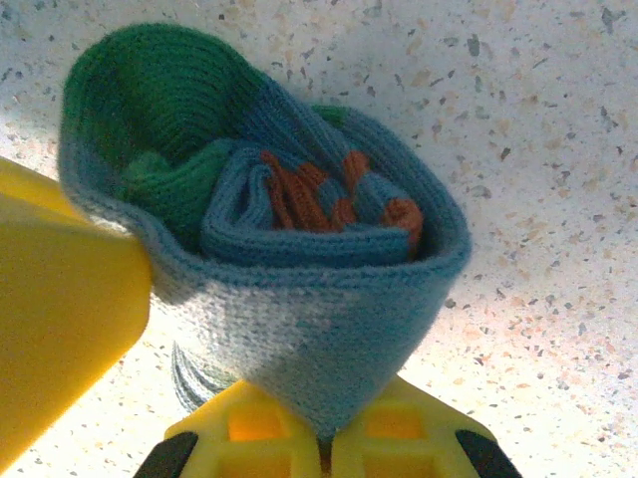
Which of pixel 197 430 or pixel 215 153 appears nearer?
pixel 197 430

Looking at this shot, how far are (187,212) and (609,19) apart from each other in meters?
0.11

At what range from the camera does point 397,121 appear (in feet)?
0.35

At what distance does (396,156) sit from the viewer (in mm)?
89

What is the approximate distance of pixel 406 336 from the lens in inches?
2.39

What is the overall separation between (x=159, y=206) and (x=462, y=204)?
82mm

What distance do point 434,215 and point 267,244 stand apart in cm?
3.5

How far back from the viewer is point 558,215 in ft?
0.37

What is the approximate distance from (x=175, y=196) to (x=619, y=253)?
122mm

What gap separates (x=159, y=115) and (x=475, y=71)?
0.08 metres

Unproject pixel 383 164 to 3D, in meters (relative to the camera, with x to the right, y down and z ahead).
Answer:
(0.014, -0.018, 0.088)

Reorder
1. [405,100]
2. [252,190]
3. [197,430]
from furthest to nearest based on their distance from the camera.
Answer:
[405,100] → [252,190] → [197,430]

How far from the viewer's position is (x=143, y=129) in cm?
8.2

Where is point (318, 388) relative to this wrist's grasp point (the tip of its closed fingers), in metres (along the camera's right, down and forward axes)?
(-0.002, -0.012, -0.032)

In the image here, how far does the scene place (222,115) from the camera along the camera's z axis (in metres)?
0.09

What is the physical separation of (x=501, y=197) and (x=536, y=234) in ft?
0.05

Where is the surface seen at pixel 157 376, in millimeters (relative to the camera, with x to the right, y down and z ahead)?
(-63, 52, 149)

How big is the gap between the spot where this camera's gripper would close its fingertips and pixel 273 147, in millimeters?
59

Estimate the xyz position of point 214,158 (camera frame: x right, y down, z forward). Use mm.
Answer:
(-23, -18, 85)

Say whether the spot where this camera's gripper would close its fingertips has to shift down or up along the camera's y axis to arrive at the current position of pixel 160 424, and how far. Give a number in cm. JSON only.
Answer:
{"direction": "down", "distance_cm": 4.0}

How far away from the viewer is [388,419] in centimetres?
7.1

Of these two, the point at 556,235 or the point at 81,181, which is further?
the point at 556,235

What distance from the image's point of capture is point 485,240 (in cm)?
11.6

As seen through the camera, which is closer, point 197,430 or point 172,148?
point 197,430

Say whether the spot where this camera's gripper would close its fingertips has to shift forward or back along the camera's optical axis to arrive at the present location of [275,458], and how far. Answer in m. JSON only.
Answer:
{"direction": "back", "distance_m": 0.035}

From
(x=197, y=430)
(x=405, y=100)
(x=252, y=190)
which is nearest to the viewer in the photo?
(x=197, y=430)

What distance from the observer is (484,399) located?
0.14 meters
